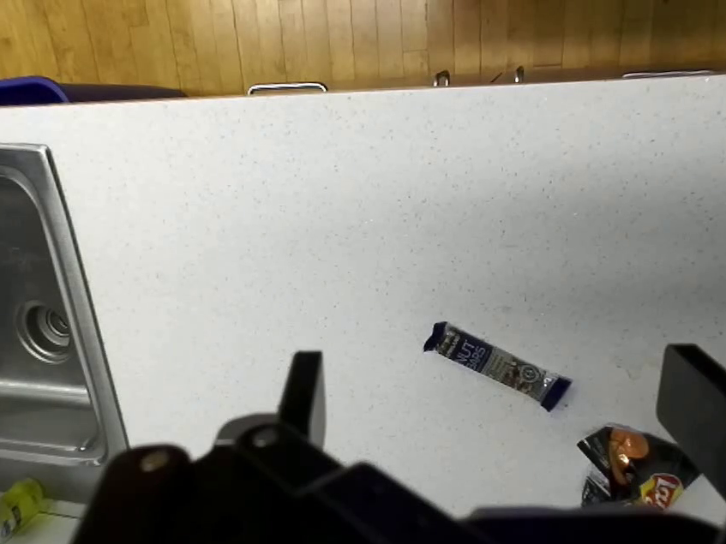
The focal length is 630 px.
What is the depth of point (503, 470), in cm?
77.2
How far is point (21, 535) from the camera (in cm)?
98.8
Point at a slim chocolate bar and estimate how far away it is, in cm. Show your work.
Pixel: (498, 367)
Edges: (431, 333), (562, 397)
Span in pixels = √((562 - 431)² + (397 - 333)²) = 146 px
Actual span ≈ 16.5 cm
Distance = focal length · actual span / span in pixels = 630 · 16.5 / 146 = 71.2 cm
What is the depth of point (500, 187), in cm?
64.1
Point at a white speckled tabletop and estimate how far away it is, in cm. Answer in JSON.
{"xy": [231, 256], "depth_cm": 75.5}
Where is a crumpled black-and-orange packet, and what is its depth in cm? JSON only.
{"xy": [648, 468], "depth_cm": 72.3}
